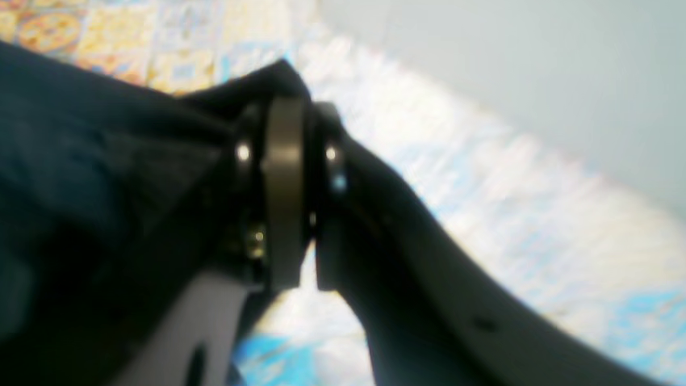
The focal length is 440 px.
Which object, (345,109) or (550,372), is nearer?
(550,372)

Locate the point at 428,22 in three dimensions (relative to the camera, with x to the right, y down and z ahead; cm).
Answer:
(9.4, -19.1, 49.2)

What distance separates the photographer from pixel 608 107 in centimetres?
45.7

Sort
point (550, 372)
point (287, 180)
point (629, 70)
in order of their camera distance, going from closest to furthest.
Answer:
1. point (550, 372)
2. point (287, 180)
3. point (629, 70)

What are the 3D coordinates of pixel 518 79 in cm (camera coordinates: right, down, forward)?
(18.5, -12.2, 48.5)

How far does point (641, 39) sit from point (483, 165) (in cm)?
17.6

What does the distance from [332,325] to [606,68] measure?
0.35 meters

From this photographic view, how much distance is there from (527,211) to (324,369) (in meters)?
0.26

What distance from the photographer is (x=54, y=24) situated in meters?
0.52

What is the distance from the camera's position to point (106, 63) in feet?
1.65

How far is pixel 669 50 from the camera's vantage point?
393 millimetres

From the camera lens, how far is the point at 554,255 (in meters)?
0.46

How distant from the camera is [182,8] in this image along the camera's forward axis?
562 millimetres

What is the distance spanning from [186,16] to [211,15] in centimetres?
3.4

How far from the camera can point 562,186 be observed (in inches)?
19.58

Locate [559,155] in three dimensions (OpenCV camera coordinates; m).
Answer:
(0.239, -0.043, 0.518)

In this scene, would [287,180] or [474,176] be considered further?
[474,176]

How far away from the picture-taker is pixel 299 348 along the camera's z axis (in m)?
0.38

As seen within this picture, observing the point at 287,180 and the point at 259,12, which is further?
the point at 259,12

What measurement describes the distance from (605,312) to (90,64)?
1.993 feet

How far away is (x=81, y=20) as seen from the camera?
20.92 inches

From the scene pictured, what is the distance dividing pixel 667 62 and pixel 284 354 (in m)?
0.41

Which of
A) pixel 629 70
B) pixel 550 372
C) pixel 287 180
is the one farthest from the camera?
pixel 629 70
